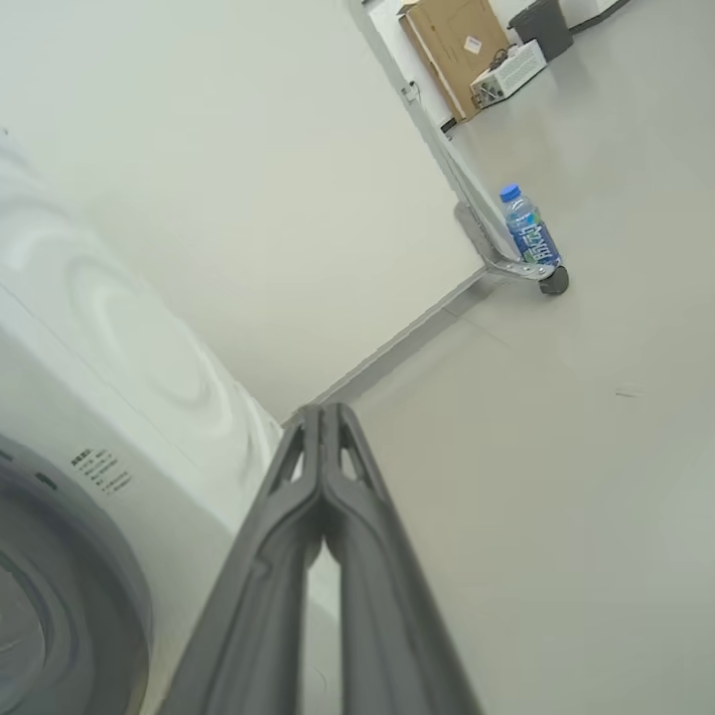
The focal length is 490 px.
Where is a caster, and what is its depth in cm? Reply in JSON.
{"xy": [552, 284], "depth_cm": 97.6}
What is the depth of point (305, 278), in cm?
103.0
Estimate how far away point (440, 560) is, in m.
0.69
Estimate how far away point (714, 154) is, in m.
1.00
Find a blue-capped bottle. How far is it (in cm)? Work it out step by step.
Location: (525, 224)
Edges: (507, 185), (558, 293)
Apparent span = sqrt((558 - 507)^2 + (293 - 185)^2) = 119 px
Physical span ≈ 24.4 cm
Distance from the camera = focal length * physical span / apparent span = 490 * 24.4 / 119 = 100.5 cm
